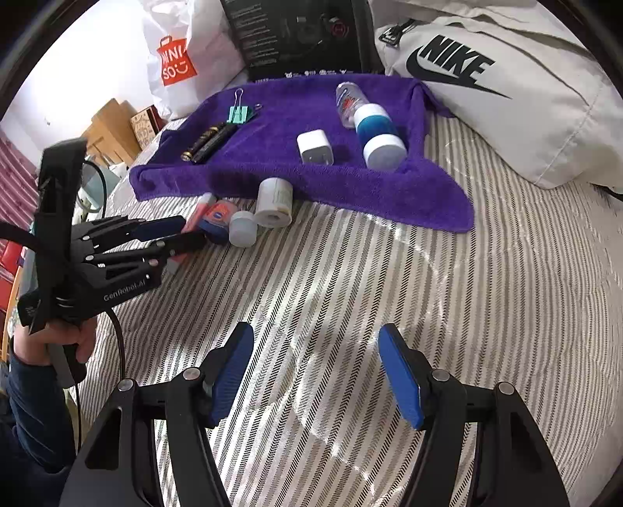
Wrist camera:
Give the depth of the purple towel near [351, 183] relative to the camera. ~160 millimeters
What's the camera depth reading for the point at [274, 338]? ~153 millimeters
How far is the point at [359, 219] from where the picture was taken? ~181 millimeters
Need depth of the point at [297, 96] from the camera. ~283 millimeters
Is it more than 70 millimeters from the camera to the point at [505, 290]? Yep
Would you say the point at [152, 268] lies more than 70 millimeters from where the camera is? Yep
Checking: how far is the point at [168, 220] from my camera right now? ~201 millimeters
